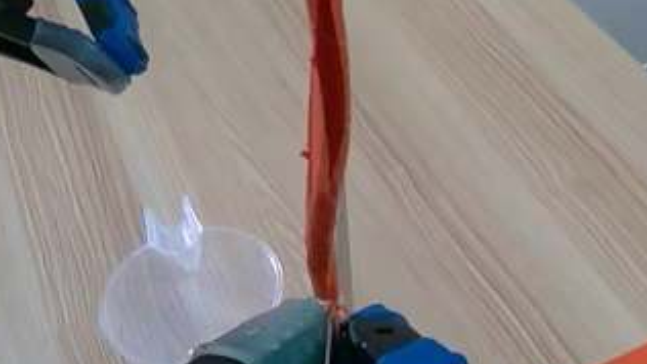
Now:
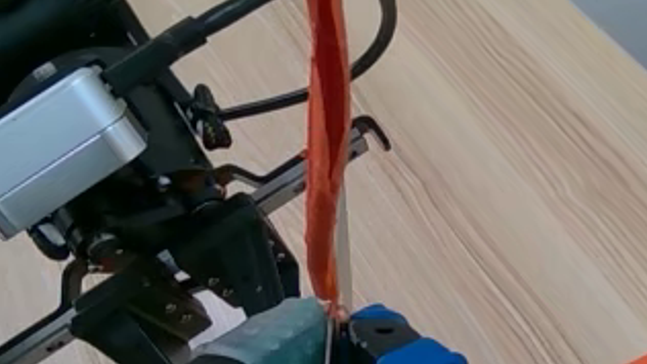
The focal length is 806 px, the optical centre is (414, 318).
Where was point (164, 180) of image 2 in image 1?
moved
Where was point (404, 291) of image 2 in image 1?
[390, 283]
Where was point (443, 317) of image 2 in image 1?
[429, 309]
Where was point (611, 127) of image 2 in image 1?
[601, 118]
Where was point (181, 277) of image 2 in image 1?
moved
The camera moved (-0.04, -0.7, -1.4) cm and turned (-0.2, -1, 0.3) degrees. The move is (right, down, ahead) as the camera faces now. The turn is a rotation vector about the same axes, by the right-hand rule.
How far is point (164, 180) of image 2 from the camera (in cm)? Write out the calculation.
Match in image 1: it moved, so can't triangulate
Depth ≈ 26.0 cm
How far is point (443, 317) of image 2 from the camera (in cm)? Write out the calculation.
Match in image 1: (429, 309)
Lens distortion: small
With the camera's turn undone = (429, 309) rotated by (0.2, 1, -0.3) degrees = (443, 306)
Shift in y = 306 - 317 = -11 px
Pixels from centre = 306 - 318 = -12 px
Depth = (focal length × move down - pixels from centre × move ahead) / shift = (806 × (-0.7) - (-12) × (-1.4)) / (-11) = (-564.2 - 16.8) / (-11) = -581 / (-11) = 52.8 cm
